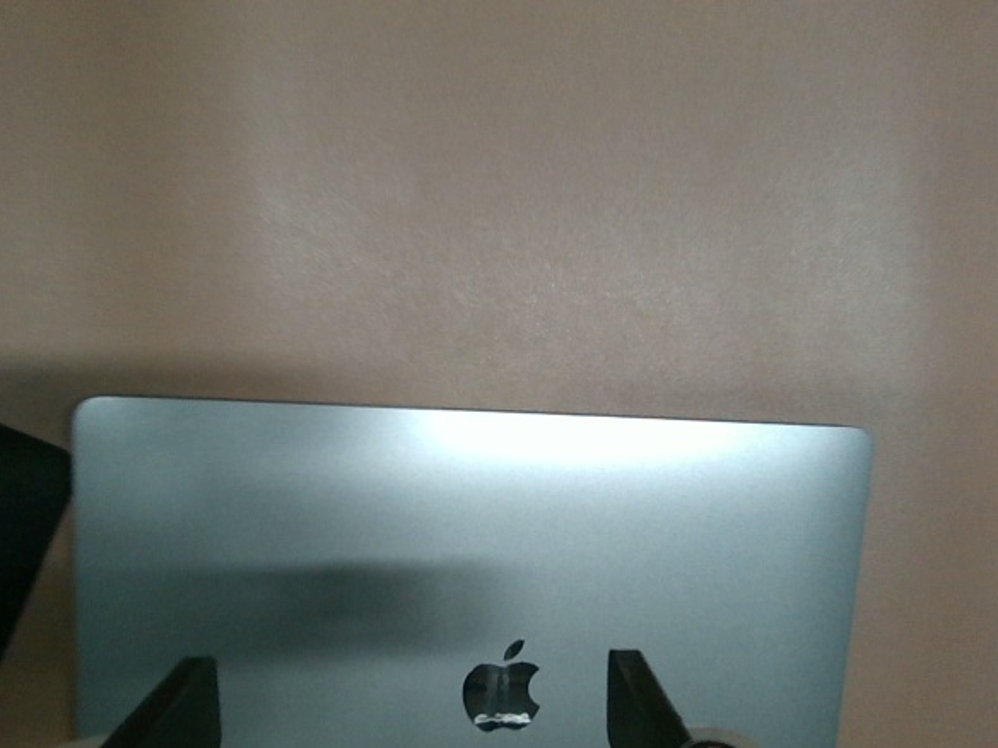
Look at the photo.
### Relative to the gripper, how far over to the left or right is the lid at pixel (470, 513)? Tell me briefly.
Estimate: 1.5 centimetres right.

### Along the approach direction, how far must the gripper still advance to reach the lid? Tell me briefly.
That'd be 8.5 centimetres.

